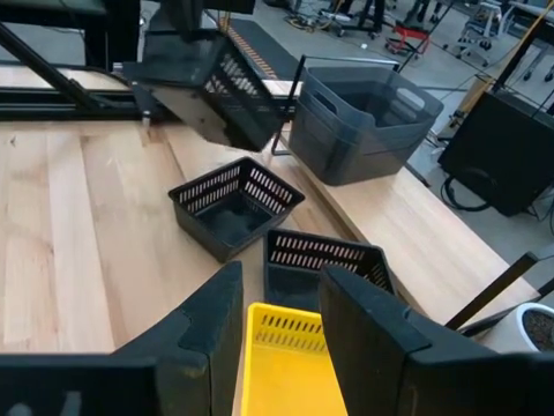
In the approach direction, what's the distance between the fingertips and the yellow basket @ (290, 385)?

7.5 in

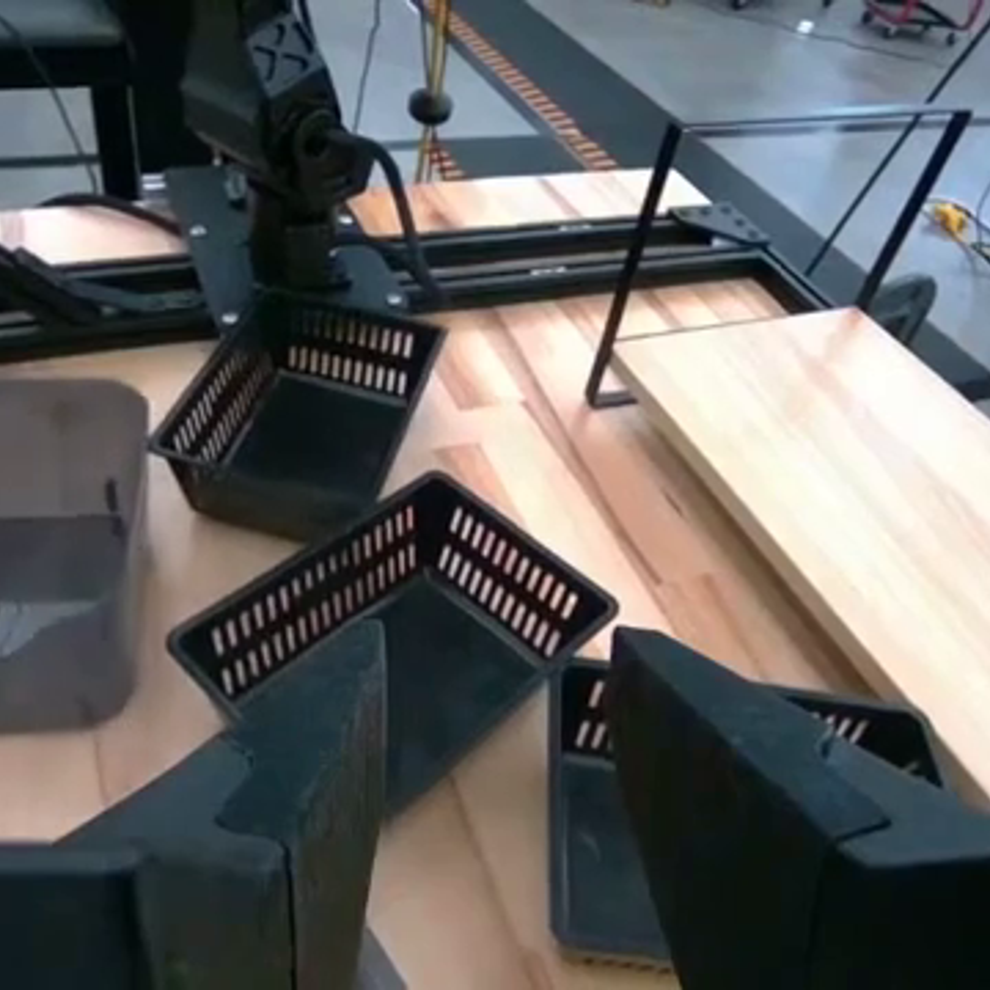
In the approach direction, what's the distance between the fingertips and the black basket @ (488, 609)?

11.7 in

